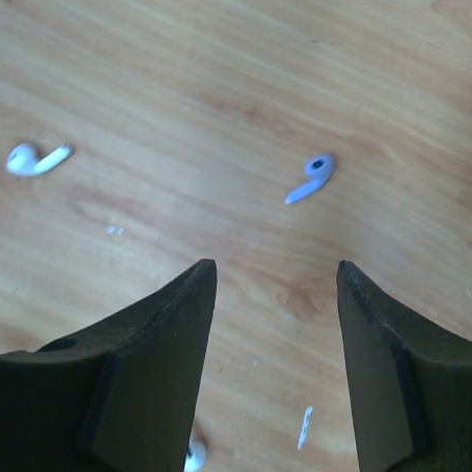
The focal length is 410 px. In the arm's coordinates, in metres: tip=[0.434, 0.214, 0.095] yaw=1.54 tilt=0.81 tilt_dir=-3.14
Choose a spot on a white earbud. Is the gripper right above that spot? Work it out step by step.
White earbud: pixel (318, 167)
Going straight down, the gripper lands at: (285, 245)
Gap right in the picture ≈ 0.018 m
Gap up in the picture ≈ 0.043 m
Picture right, in the arm's axes = (cos(yaw), sin(yaw)) = (cos(1.54), sin(1.54)) = (0.031, 1.000)
Picture up, in the arm's axes = (-sin(yaw), cos(yaw)) = (-1.000, 0.031)
Move = gap right × picture right + gap up × picture up = 0.018 × (0.031, 1.000) + 0.043 × (-1.000, 0.031) = (-0.042, 0.019) m
New position = tip + move = (0.434, 0.214) + (-0.042, 0.019) = (0.392, 0.233) m
Length of the move = √((-0.042)² + 0.019²) = 0.046 m
Lined up (within 0.02 m)? 0.046 ≥ 0.02, so no
